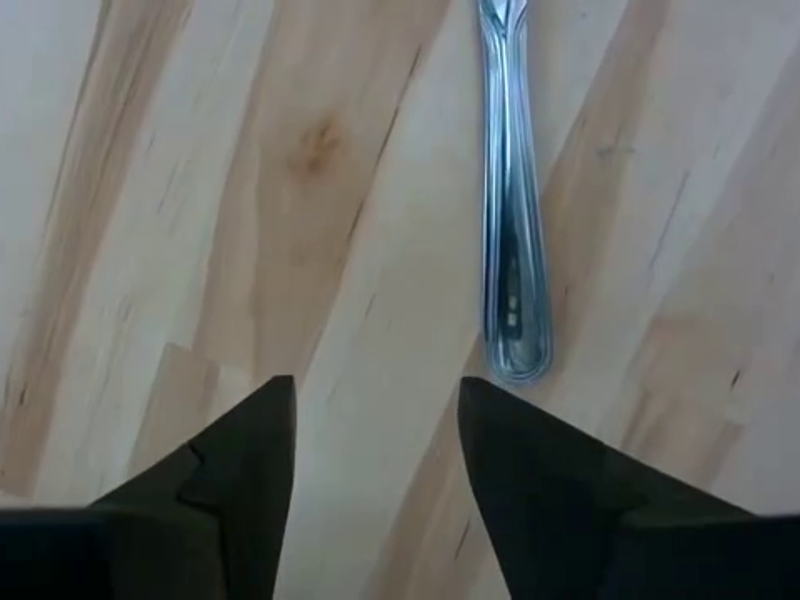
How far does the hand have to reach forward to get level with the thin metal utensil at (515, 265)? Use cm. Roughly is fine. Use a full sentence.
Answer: The axial distance from the jaws to the thin metal utensil is 5 cm.
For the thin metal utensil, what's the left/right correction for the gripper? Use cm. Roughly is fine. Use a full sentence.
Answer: Taken left-right from the claw, the thin metal utensil is located 4 cm to the right.
